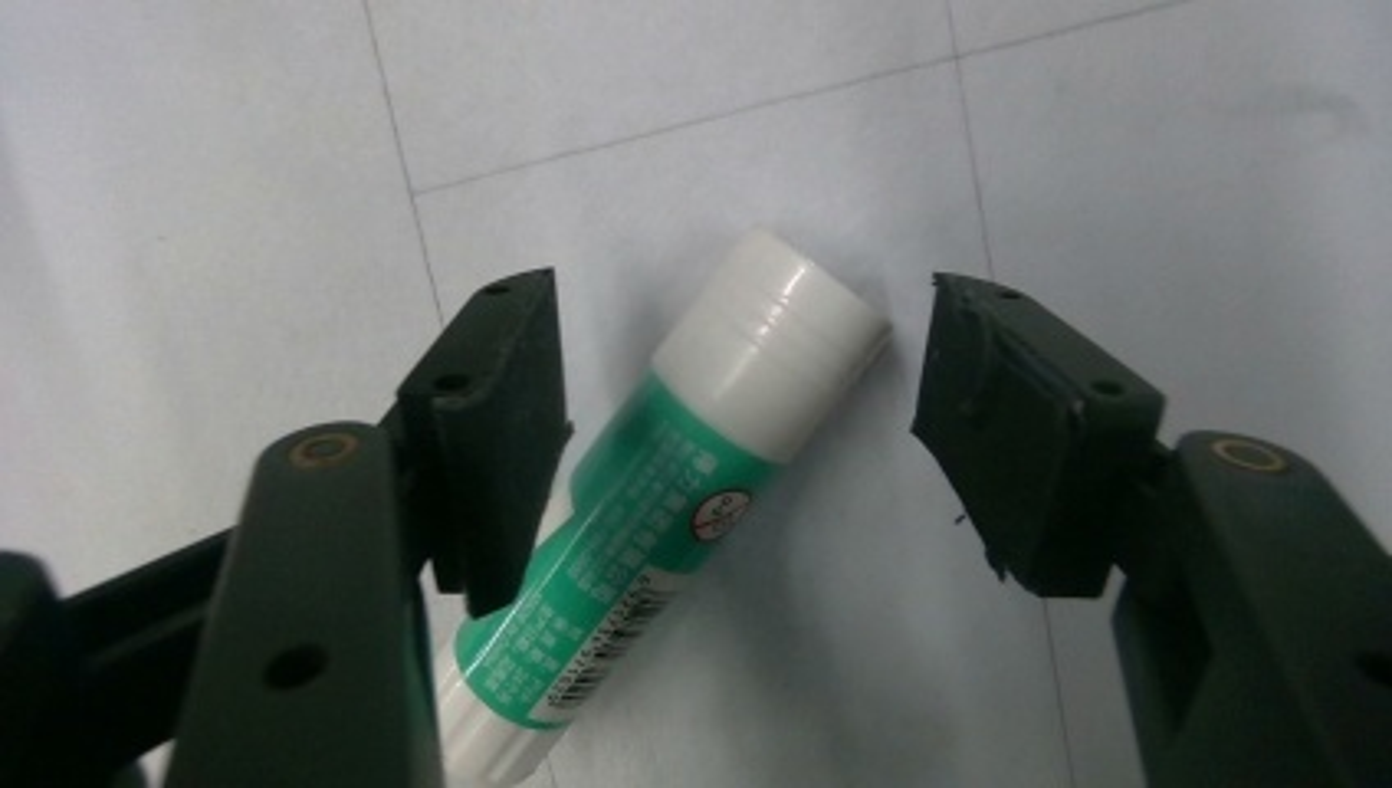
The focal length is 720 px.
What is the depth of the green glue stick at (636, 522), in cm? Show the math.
Real span ≈ 2.3 cm
Endpoints: (575, 473), (696, 570)
Apparent span = sqrt((696 - 575)^2 + (570 - 473)^2) = 155 px
Depth = focal length * real span / apparent span = 720 * 2.3 / 155 = 10.7 cm
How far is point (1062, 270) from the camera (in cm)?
11.0
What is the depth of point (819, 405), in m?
0.103
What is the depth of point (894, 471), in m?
0.119
